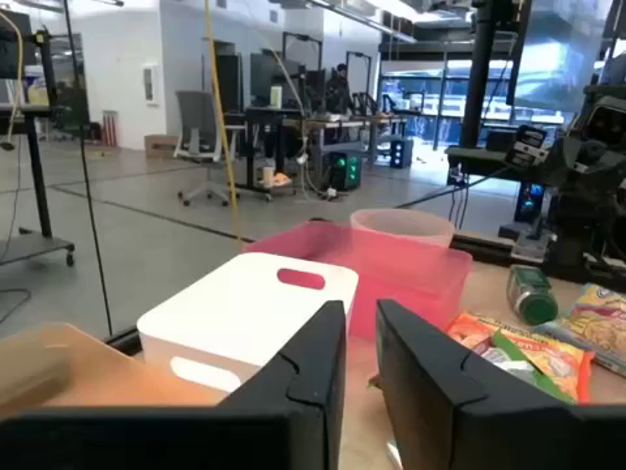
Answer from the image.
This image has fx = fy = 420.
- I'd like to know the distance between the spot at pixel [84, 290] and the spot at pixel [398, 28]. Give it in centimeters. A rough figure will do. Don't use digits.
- Four hundred sixty-five centimetres.
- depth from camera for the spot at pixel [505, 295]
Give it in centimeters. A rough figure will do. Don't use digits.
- Sixty centimetres.
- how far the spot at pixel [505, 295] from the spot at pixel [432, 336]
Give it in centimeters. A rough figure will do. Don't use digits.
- Fifty-eight centimetres.
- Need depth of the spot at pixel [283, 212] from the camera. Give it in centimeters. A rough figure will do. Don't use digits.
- Three hundred ninety-eight centimetres.
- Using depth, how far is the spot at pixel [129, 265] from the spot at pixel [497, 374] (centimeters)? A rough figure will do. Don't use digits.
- Two hundred ninety centimetres.
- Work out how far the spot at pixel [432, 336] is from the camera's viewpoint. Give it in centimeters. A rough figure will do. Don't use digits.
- Eight centimetres.
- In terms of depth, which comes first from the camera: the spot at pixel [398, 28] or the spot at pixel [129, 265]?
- The spot at pixel [129, 265].
